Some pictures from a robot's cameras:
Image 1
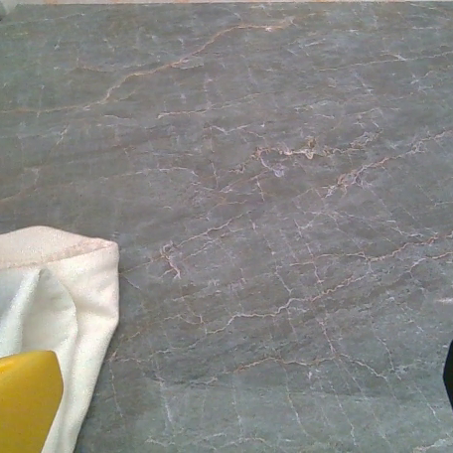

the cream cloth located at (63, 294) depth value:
16.7 centimetres
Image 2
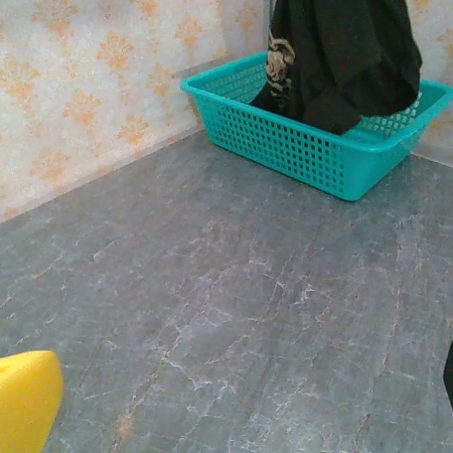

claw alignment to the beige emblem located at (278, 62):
right: 3.0 centimetres, up: 3.5 centimetres
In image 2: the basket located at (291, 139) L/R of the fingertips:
right
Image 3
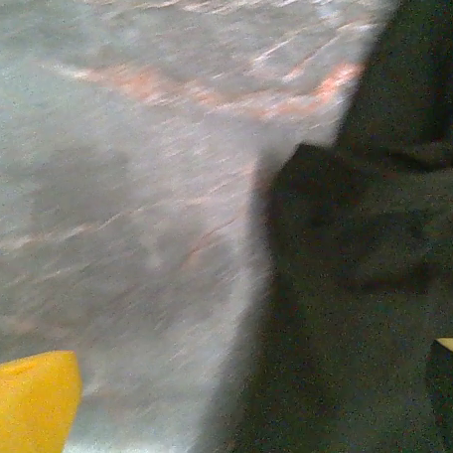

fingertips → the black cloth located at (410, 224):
9.1 centimetres
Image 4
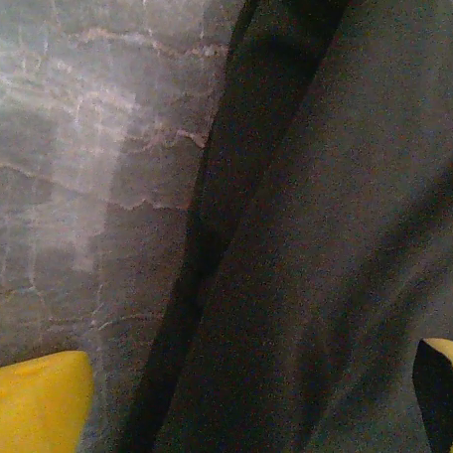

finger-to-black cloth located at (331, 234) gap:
4.4 centimetres
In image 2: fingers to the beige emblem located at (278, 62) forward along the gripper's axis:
42.0 centimetres
